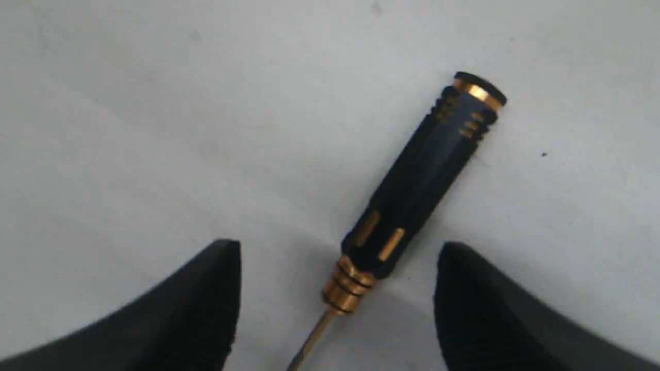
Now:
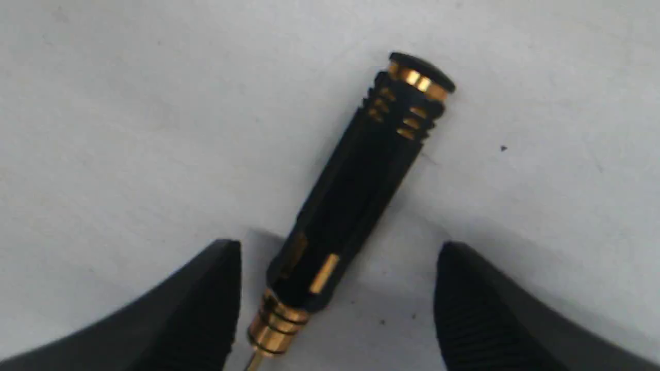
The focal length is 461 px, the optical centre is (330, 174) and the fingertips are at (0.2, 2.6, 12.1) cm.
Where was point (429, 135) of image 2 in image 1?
[483, 138]
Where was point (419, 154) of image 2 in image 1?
[474, 154]
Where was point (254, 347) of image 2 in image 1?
[328, 305]
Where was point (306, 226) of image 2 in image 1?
[379, 203]
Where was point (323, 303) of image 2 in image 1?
[387, 271]
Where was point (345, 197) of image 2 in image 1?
[413, 182]
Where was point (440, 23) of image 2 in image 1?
[495, 54]
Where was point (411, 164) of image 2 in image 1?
[468, 159]
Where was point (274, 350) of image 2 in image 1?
[344, 309]
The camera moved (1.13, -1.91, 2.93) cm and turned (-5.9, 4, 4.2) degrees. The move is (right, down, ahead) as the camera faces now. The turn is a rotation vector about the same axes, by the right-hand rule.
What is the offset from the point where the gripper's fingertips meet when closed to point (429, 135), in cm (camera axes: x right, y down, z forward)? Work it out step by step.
Same point in image 1: (483, 138)
Lens distortion: small
With the camera's turn undone = (483, 138) rotated by (5.9, -4, -4.2) degrees = (445, 81)
Parallax in y = 81 - 135 = -54 px
Pixels from centre = 81 - 174 = -93 px
Depth = (focal length × move down - pixels from centre × move ahead) / parallax = (461 × (-1.91) - (-93) × 2.93) / (-54) = (-880.51 - (-272.49)) / (-54) = -608.02 / (-54) = 11.3 cm
Right of the camera = (x - centre x) × depth / focal length = (429 - 330) × 11.3 / 461 = 2.4 cm
Down from the camera = (y - centre y) × depth / focal length = (135 - 174) × 11.3 / 461 = -1.0 cm
Offset = (right, down, depth) - fingertips = (2.4, -1.0, 11.3) - (0.2, 2.6, 12.1) = (2.2, -3.6, -0.8) cm
Between the fingers? no
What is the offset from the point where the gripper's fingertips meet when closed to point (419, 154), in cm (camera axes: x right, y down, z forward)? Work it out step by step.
Same point in image 1: (474, 154)
Lens distortion: small
With the camera's turn undone = (474, 154) rotated by (5.9, -4, -4.2) degrees = (437, 98)
Parallax in y = 98 - 154 = -56 px
Pixels from centre = 98 - 174 = -76 px
Depth = (focal length × move down - pixels from centre × move ahead) / parallax = (461 × (-1.91) - (-76) × 2.93) / (-56) = (-880.51 - (-222.68)) / (-56) = -657.83 / (-56) = 11.7 cm
Right of the camera = (x - centre x) × depth / focal length = (419 - 330) × 11.7 / 461 = 2.3 cm
Down from the camera = (y - centre y) × depth / focal length = (154 - 174) × 11.7 / 461 = -0.5 cm
Offset = (right, down, depth) - fingertips = (2.3, -0.5, 11.7) - (0.2, 2.6, 12.1) = (2.1, -3.1, -0.4) cm
Between the fingers? no
